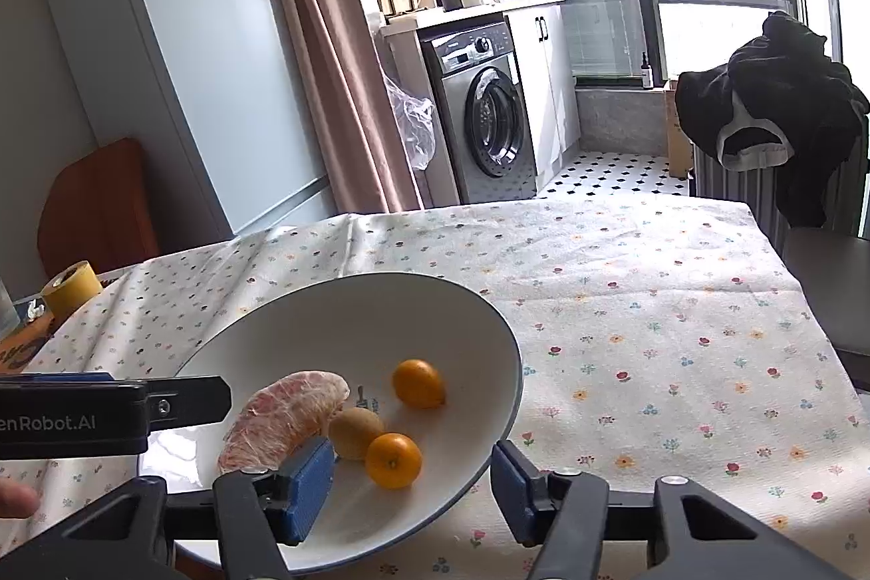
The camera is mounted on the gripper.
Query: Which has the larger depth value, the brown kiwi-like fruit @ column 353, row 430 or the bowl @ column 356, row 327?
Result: the bowl
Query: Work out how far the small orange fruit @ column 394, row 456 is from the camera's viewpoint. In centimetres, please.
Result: 21.4 centimetres
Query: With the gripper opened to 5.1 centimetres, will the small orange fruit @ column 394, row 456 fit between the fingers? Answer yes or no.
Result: yes
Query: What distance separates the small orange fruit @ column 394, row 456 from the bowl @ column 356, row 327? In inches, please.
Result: 4.6 inches
